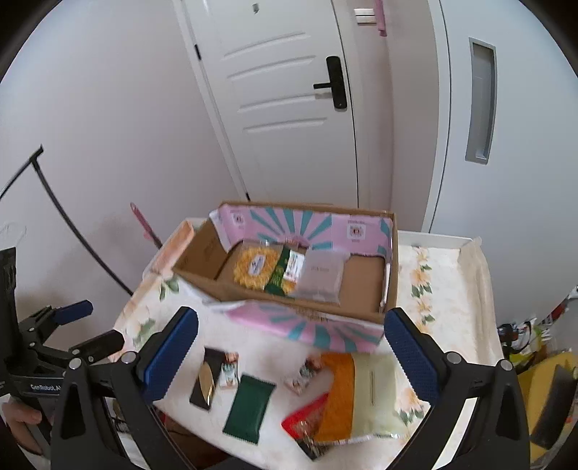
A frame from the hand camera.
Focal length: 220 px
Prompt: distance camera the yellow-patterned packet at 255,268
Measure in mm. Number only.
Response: 373

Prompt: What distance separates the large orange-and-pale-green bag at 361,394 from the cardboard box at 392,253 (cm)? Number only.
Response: 17.0

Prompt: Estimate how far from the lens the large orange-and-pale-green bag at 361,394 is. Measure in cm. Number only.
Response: 18.9

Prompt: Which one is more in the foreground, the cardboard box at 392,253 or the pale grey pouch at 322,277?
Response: cardboard box

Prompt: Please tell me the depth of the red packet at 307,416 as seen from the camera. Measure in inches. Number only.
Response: 8.2

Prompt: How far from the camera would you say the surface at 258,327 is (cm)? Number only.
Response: 32.0

